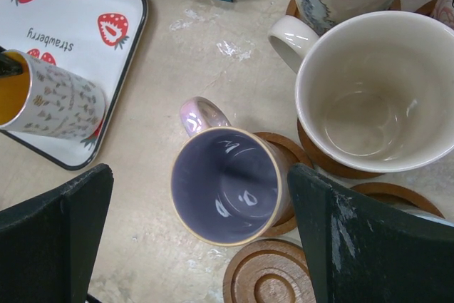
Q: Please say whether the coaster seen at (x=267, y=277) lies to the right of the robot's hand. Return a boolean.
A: True
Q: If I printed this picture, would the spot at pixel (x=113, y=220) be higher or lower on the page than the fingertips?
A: Lower
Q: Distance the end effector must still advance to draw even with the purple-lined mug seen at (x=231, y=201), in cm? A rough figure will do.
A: 7 cm
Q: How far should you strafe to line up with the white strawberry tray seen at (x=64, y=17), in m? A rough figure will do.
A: Left: 0.21 m
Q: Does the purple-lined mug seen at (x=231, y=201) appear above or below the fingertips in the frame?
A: Below
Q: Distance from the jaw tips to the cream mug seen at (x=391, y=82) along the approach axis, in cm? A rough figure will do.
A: 11 cm
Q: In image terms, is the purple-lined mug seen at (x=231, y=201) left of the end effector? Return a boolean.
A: False
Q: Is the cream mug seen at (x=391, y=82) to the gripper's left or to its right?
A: Right
